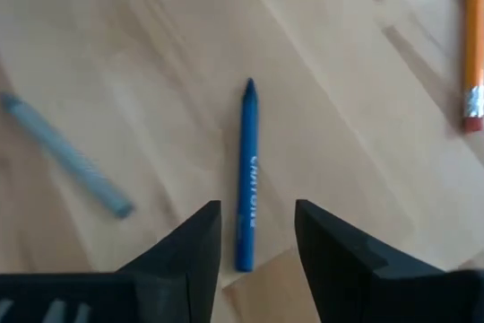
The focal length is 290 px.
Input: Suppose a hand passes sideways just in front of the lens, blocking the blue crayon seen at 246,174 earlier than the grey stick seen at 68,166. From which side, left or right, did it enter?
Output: right
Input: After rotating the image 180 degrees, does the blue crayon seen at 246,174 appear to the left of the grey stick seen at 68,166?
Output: yes
